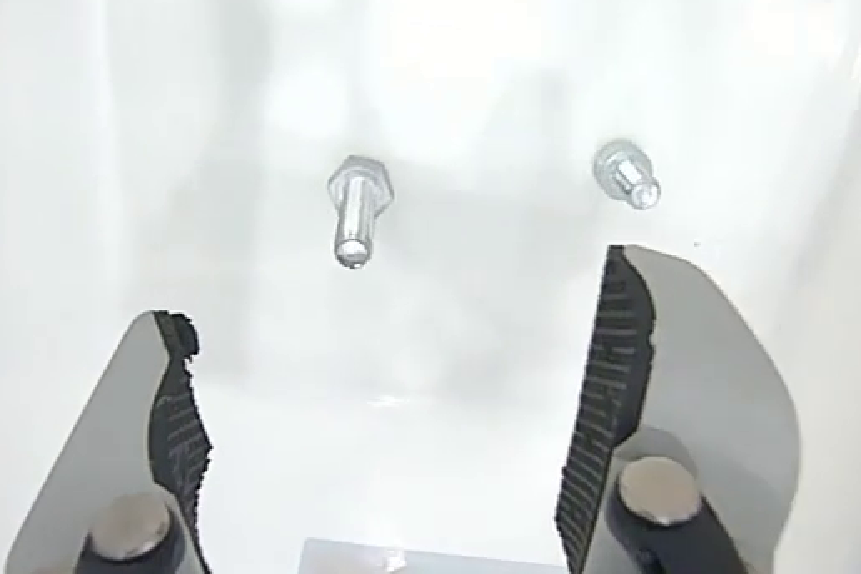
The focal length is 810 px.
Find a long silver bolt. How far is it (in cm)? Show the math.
Position in the image: (357, 187)
Edge pixels: (357, 155), (367, 261)
Size in pixels = sqrt((367 - 357)^2 + (261 - 155)^2) = 106 px
Physical size ≈ 2.5 cm
Depth = focal length * physical size / size in pixels = 810 * 2.5 / 106 = 19.1 cm
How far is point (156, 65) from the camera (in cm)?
17.6
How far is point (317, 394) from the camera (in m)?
0.219
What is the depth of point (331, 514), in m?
0.239
